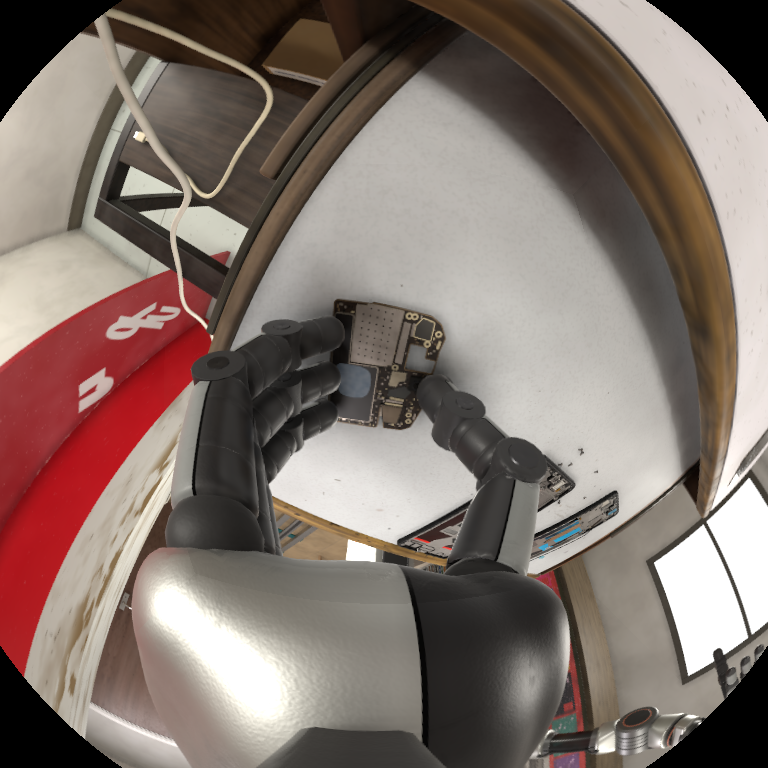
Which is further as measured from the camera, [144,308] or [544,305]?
[144,308]

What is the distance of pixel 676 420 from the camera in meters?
0.159

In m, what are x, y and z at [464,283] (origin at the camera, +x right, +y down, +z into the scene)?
(0.036, -0.045, 0.115)

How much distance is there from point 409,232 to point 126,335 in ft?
2.340

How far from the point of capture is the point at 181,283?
0.265m

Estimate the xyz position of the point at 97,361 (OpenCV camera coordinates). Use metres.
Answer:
(-0.620, -0.049, 0.377)

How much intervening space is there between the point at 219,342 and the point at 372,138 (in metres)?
0.123

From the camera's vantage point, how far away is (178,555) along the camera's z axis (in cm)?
2.7

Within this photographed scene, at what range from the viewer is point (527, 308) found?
119 mm

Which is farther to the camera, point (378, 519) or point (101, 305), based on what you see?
point (101, 305)

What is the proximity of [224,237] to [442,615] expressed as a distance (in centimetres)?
104.5

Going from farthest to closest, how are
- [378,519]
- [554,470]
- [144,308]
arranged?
[144,308]
[378,519]
[554,470]

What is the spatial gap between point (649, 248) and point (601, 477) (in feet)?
0.654

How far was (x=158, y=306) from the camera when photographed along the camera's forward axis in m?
0.542

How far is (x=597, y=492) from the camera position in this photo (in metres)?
0.208

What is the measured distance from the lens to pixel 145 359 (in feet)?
1.979

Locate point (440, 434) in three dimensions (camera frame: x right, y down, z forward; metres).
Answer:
(0.024, 0.021, 0.116)

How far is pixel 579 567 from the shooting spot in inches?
32.14

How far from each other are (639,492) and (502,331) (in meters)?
0.311

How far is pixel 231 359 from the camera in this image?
7.5cm

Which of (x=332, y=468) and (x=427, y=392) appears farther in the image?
(x=332, y=468)

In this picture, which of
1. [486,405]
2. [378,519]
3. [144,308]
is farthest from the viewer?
[144,308]

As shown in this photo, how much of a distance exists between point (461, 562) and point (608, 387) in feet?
0.515
